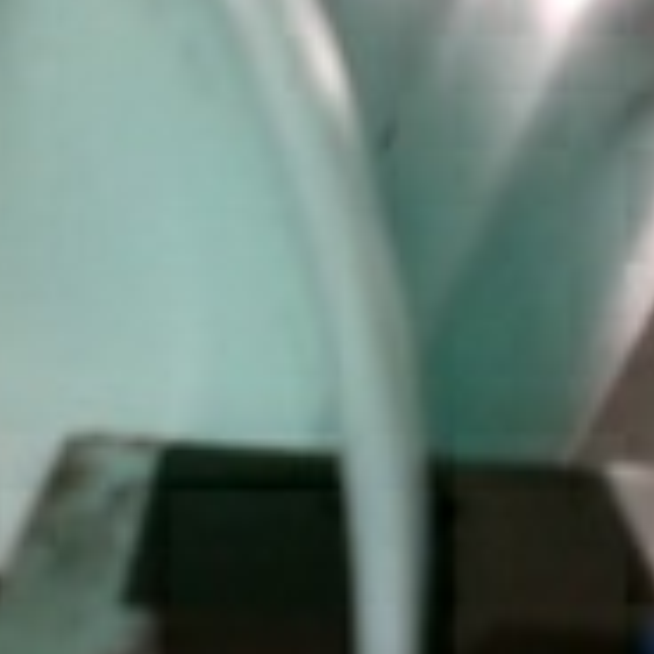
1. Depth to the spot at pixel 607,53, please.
Somewhere near 7.8 cm.
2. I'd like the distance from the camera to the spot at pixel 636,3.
Looks like 7.7 cm.
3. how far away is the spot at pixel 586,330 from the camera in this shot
Somewhere near 7.8 cm.
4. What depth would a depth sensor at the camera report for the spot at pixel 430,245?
The depth is 8.7 cm.
